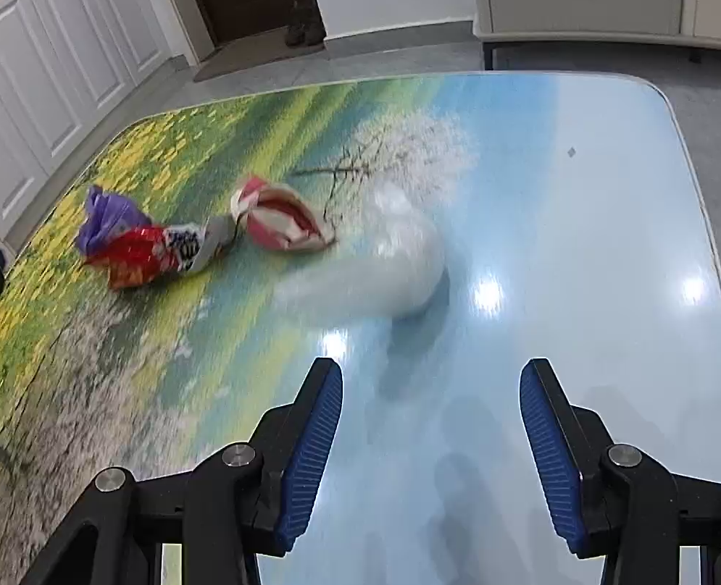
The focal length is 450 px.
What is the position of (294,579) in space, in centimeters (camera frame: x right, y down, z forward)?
(-2.9, 10.8, 14.3)

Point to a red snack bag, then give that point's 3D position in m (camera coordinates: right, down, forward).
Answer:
(159, 257), at (-0.121, -0.018, 0.247)

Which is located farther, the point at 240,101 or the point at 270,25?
the point at 270,25

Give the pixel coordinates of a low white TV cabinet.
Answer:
[690, 0]

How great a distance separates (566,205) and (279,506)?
0.202 metres

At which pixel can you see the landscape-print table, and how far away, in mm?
[603, 195], 207 mm

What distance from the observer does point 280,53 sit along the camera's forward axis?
1.831m

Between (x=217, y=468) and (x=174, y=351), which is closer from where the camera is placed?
(x=217, y=468)

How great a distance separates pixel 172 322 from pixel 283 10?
2358 mm

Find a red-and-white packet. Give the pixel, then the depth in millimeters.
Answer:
(284, 221), 227 millimeters

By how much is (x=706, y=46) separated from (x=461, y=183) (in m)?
1.342

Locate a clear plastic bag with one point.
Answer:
[377, 268]

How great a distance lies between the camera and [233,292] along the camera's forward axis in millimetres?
242

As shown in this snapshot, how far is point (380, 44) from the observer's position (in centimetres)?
150.4

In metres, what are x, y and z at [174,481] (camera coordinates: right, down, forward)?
(-0.039, 0.039, 0.080)

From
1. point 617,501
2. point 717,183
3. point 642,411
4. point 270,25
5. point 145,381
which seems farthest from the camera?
point 270,25

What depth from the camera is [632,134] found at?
229 millimetres

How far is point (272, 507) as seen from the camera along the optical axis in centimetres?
7.3

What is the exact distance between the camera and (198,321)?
237mm

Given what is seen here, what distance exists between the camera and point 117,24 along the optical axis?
173.7 centimetres

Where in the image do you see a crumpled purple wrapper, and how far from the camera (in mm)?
(106, 213), 253 mm

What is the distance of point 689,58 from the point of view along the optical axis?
1.028 metres

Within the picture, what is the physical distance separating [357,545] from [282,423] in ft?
0.275
